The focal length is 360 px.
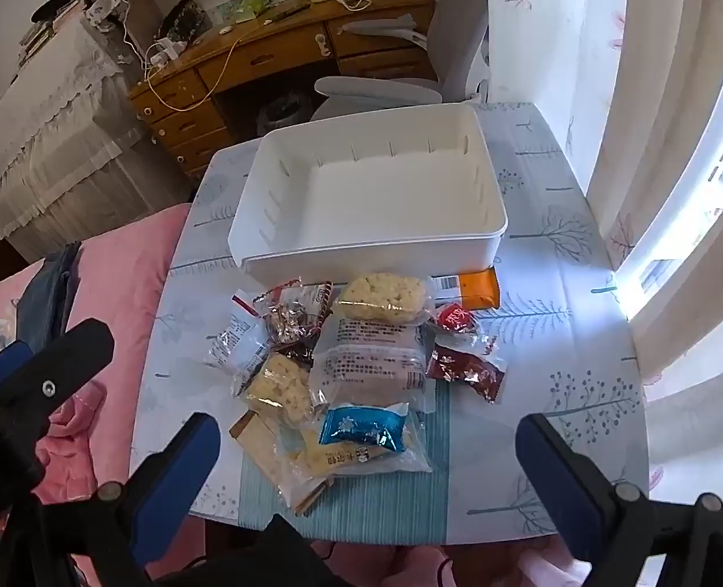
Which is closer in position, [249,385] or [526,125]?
[249,385]

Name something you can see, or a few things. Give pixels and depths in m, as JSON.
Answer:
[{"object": "bin", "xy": [367, 204], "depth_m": 0.469}]

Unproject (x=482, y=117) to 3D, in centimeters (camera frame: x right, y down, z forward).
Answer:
(19.9, -29.6, 51.5)

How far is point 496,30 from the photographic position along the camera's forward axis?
402 mm

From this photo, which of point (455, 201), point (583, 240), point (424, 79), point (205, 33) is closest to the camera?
point (583, 240)

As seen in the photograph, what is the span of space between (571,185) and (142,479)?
531mm

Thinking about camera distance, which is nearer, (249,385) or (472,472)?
(472,472)

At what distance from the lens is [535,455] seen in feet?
0.275

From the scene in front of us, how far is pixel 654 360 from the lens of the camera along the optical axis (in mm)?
261

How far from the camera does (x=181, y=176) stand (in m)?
1.478

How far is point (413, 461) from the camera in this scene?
0.269 m

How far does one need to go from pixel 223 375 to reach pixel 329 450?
0.178 metres

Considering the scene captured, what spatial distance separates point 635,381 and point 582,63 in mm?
442

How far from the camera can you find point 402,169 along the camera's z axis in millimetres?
489

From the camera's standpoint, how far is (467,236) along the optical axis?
1.029 ft

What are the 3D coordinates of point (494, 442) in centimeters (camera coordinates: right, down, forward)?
(12.5, 13.9, 29.7)

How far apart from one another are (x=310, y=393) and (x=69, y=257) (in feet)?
3.468

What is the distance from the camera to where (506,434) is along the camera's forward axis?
11.72 inches
